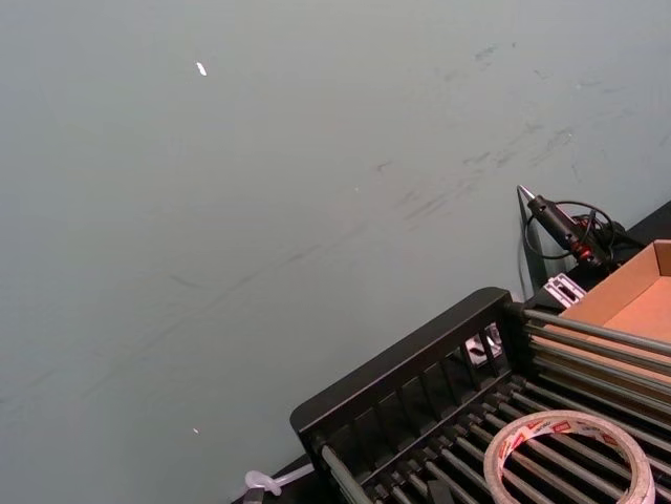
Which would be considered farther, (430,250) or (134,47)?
(430,250)

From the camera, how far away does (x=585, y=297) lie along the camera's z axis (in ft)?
1.35

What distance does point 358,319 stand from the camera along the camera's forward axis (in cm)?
46.2

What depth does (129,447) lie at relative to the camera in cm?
40.1

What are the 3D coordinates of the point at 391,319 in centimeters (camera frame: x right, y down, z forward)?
(6.0, 7.8, 47.9)

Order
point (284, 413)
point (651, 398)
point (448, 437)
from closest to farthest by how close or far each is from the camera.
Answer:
point (651, 398)
point (448, 437)
point (284, 413)

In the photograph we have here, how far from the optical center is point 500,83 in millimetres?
477

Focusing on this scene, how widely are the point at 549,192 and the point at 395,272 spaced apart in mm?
245

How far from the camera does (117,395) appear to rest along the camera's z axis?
38.7 cm

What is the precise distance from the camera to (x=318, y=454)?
32.9 cm

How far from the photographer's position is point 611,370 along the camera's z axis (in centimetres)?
31.4

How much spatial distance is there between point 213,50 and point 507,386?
0.40 m

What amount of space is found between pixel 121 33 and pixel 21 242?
0.614 ft

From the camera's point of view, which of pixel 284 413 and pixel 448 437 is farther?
pixel 284 413

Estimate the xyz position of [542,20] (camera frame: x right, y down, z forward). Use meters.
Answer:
(0.237, -0.270, 0.479)

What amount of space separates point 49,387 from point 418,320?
37.7cm

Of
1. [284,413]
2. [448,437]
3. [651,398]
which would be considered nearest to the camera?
[651,398]

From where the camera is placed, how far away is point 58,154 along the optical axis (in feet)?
1.09

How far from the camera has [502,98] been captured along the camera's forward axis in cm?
48.1

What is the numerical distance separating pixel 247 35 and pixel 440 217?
274 millimetres

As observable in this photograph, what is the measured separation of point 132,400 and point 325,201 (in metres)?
0.27

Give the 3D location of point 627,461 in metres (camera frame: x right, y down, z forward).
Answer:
(0.188, 0.136, 0.268)
